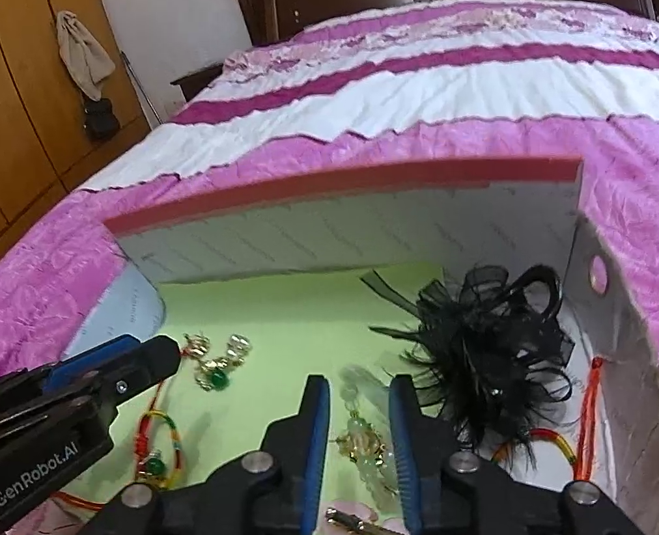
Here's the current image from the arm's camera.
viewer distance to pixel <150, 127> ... 2.24 m
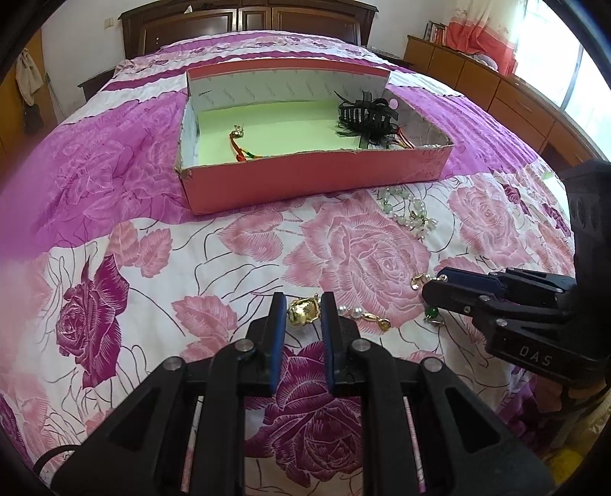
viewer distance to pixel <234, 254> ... 0.16 m
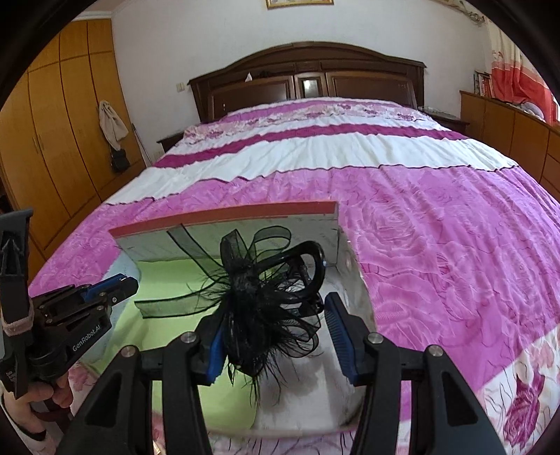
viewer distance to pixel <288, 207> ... 0.17 m
